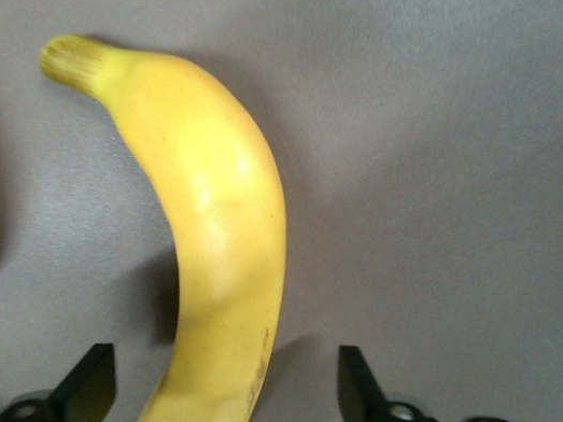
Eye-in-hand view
Operator: Tell me how to nudge the arm so it's aiming right at the banana at pixel (197, 143).
Robot: I'd say 0.5 cm left and 8.6 cm up.
Operator: what is distance of the banana at pixel (197, 143) to the camera
Robot: Around 12.1 cm.
